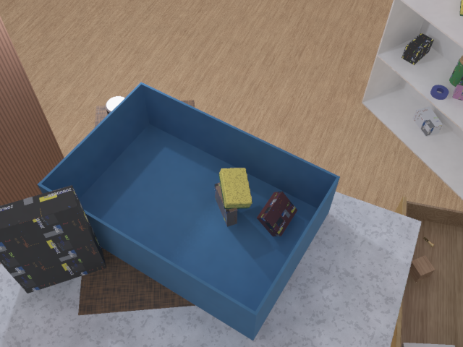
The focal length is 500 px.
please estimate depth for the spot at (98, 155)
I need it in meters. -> It's roughly 1.35 metres from the lens.
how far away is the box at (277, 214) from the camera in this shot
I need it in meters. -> It's 1.28 metres away.
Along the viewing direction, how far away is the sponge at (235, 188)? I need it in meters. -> Its depth is about 1.27 metres.
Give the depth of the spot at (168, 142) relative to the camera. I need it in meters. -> 1.48 metres from the camera.
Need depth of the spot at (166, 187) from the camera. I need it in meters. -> Looks like 1.39 metres.
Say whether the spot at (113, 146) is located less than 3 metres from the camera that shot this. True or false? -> True.
